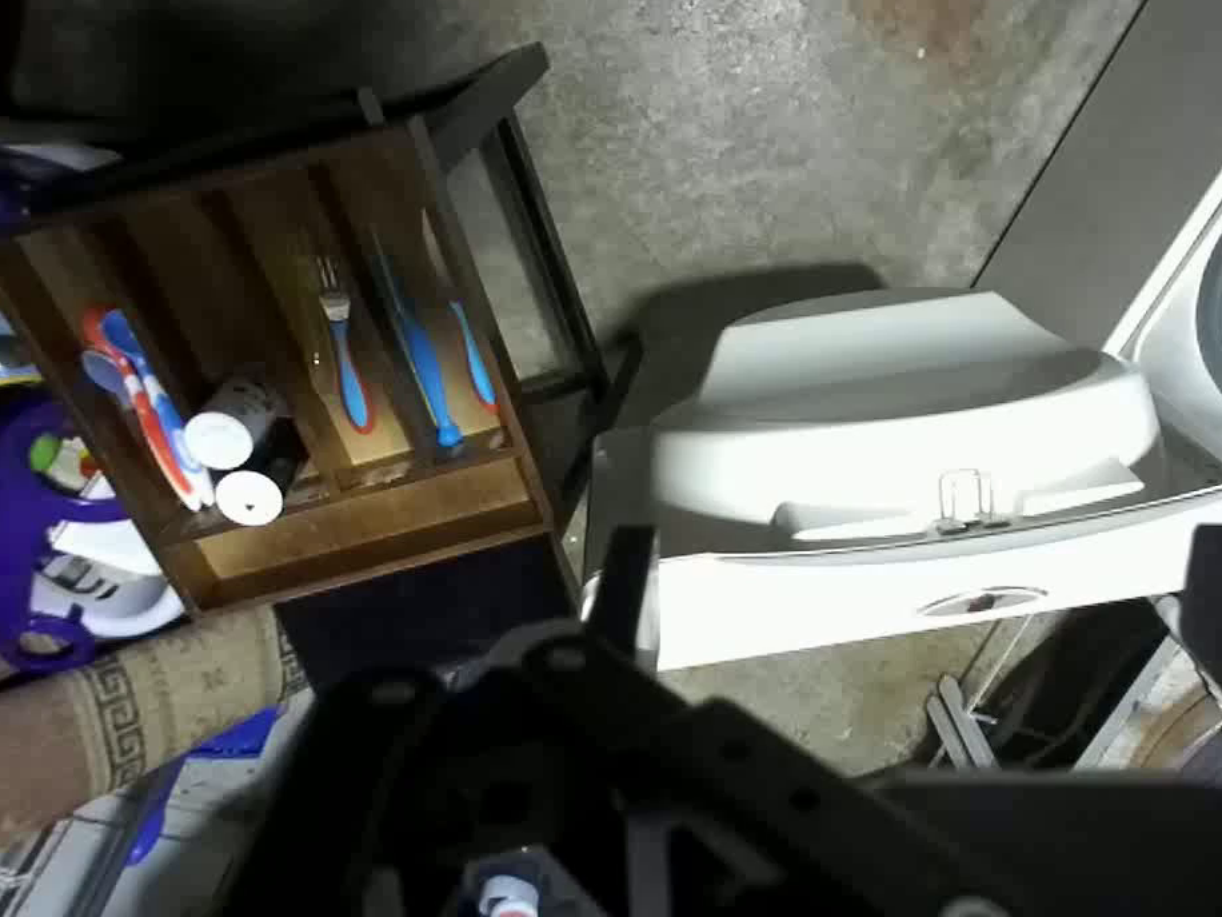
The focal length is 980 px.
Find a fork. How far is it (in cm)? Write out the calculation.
Location: (335, 300)
Edges: (325, 255), (364, 432)
Size in the image = sqrt((364 - 325)**2 + (432 - 255)**2) = 181 px
Real size ~ 12.8 cm
Distance from the camera = focal length * real size / size in the image = 980 * 12.8 / 181 = 69.3 cm
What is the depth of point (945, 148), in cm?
139.0
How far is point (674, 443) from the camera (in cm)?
74.8
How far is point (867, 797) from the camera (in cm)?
8.7
